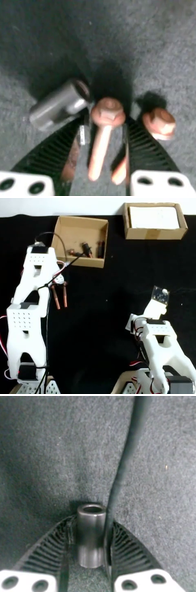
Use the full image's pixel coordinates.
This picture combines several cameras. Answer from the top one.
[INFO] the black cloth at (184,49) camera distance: 3.7 inches
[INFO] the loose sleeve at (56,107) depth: 4.4 inches
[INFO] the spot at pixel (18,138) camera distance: 5.5 inches
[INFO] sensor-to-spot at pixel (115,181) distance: 6.1 inches
